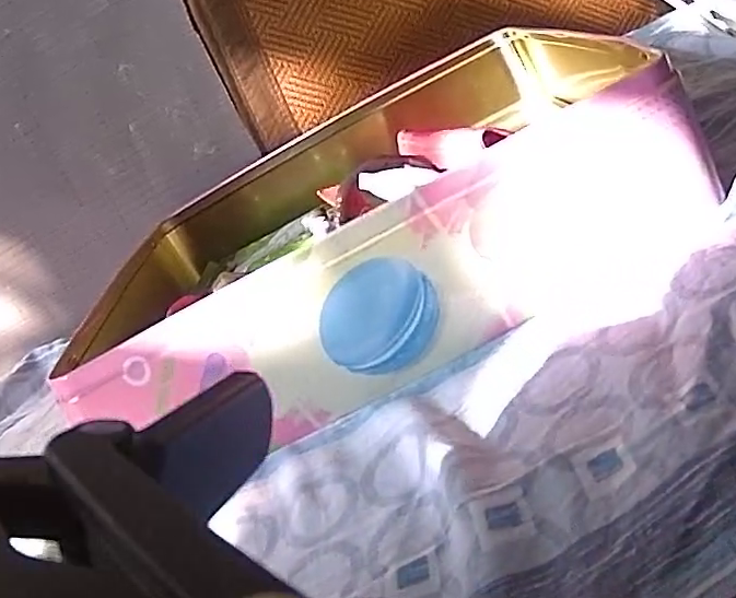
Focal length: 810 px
> What depth does the camera see point (233, 309) at?
About 319 mm from the camera.
> what is distance of point (387, 414) to the camera
The camera is 315 mm from point (387, 414).
> Relative to point (224, 562), how far back does point (191, 15) sit?
Around 522 mm deeper.
